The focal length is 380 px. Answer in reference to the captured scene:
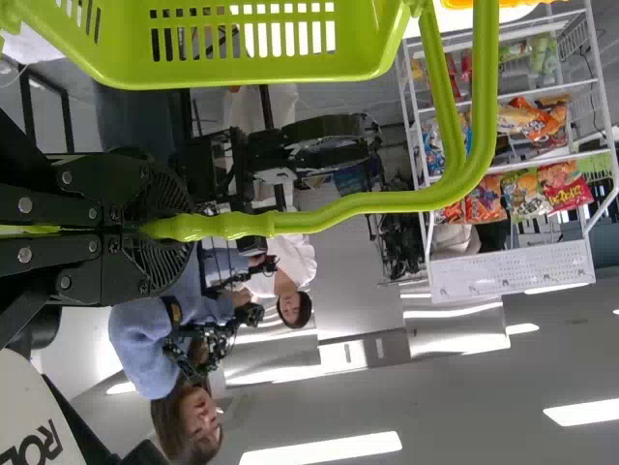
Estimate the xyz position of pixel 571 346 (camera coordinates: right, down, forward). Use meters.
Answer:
(2.995, 1.341, 4.292)

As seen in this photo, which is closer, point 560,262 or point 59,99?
point 560,262

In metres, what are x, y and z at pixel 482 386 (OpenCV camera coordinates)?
(1.674, 1.517, 3.639)

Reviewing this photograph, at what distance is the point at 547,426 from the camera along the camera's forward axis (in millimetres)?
2818

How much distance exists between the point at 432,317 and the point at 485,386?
79.5cm

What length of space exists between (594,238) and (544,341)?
552.6 cm

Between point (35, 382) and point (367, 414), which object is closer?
point (35, 382)

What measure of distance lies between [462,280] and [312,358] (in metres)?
2.562

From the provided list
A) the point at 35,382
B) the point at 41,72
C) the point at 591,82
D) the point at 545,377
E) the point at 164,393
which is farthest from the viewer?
the point at 545,377

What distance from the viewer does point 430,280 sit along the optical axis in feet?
5.641

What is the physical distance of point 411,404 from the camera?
11.369 feet

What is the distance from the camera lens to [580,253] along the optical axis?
1.645m

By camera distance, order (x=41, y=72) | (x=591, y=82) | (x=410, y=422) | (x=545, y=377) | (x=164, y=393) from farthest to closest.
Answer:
(x=545, y=377) > (x=410, y=422) > (x=41, y=72) > (x=591, y=82) > (x=164, y=393)

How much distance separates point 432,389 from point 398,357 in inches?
16.82

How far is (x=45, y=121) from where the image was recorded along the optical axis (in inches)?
98.17

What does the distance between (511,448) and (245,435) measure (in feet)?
7.060

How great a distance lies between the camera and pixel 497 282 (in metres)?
1.685

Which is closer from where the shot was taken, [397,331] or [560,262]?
[560,262]

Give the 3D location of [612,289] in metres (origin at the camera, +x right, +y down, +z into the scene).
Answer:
(5.296, 1.051, 6.551)

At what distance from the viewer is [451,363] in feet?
13.712

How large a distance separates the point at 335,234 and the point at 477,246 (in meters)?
1.407

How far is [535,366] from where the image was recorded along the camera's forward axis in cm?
389.9

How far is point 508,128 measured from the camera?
5.075ft
